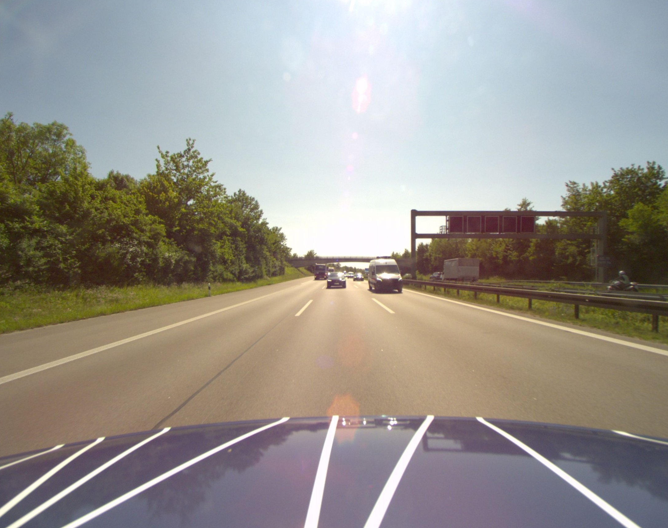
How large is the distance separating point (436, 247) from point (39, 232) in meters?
78.3

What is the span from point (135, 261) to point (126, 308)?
6.73 m

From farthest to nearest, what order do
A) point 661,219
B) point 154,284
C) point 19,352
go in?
point 661,219 > point 154,284 > point 19,352

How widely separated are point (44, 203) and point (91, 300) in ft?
19.4

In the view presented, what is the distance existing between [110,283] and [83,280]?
1.53 metres

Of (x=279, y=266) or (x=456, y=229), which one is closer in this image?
(x=456, y=229)

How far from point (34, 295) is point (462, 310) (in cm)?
1898

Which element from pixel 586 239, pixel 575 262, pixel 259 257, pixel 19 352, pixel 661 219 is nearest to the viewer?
pixel 19 352

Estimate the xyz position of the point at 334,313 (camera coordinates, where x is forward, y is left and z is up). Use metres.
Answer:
(11.34, -0.03, -2.03)

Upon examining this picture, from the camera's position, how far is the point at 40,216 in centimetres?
1394

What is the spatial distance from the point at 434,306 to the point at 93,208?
19751 millimetres

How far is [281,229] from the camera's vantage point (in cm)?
7399

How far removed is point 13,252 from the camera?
1251cm

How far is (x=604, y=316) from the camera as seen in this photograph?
8.53 m

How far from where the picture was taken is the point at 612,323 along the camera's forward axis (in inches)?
303

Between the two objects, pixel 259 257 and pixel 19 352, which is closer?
pixel 19 352

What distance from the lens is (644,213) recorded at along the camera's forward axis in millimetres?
27060

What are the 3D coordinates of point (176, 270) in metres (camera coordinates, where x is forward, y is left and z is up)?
(24.19, 13.55, -0.62)

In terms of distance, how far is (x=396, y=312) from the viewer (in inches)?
449

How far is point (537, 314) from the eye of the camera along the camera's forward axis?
1041 cm

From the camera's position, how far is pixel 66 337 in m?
8.08

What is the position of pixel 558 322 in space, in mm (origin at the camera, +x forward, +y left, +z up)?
(8771, -7108, -1857)

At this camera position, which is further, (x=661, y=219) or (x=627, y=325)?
(x=661, y=219)
